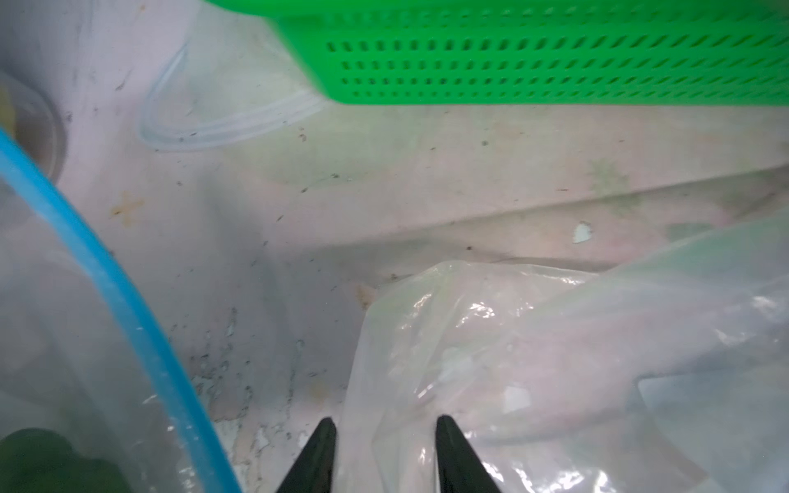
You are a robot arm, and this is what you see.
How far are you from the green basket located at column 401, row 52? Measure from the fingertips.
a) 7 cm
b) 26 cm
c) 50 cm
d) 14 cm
d
